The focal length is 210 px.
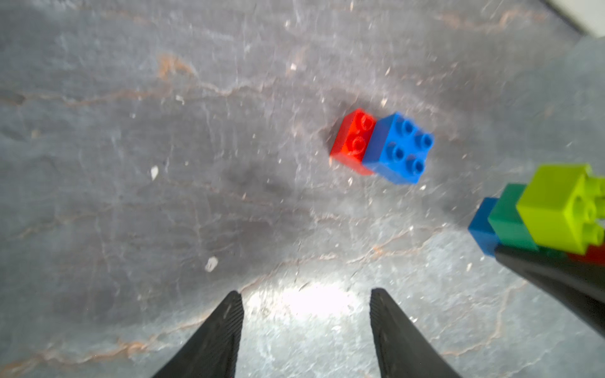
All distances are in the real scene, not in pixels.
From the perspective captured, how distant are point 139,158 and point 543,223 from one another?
0.229 meters

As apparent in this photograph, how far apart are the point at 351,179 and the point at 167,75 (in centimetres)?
13.4

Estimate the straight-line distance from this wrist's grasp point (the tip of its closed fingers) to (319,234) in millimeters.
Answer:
59

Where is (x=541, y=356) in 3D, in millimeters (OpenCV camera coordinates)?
(262, 179, 233)

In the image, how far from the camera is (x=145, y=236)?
0.118 meters

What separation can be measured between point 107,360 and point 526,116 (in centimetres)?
40.0

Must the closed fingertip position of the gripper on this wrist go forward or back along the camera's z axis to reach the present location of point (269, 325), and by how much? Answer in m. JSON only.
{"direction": "forward", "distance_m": 0.044}

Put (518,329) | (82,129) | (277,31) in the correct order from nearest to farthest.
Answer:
(82,129) → (277,31) → (518,329)

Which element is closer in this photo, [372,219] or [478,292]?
[372,219]

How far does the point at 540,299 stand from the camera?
0.234m

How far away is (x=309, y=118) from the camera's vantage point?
0.493ft

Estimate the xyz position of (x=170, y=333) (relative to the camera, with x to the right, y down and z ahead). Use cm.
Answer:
(-7.7, 8.1, 12.1)

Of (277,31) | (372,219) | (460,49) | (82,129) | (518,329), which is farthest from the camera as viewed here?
(518,329)

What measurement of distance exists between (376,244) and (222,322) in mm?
123

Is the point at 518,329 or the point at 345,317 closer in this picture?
the point at 345,317

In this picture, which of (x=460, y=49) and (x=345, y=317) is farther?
(x=460, y=49)

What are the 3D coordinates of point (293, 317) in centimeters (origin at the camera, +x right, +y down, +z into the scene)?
(-0.7, 8.5, 14.4)

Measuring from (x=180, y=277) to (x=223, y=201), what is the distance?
0.154 ft

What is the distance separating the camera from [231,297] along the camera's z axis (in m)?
0.092

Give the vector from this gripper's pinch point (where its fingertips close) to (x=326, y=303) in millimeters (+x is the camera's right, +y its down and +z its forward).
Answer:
(16, 31, 57)

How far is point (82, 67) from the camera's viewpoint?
0.110 metres

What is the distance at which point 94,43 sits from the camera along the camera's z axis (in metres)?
0.112

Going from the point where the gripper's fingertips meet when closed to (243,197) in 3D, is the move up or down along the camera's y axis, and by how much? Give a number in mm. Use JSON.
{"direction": "up", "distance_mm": 42}

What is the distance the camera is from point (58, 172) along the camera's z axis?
0.350ft

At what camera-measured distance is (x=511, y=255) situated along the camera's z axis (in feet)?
0.473

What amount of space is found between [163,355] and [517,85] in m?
0.380

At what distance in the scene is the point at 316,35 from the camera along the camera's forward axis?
15.3 cm
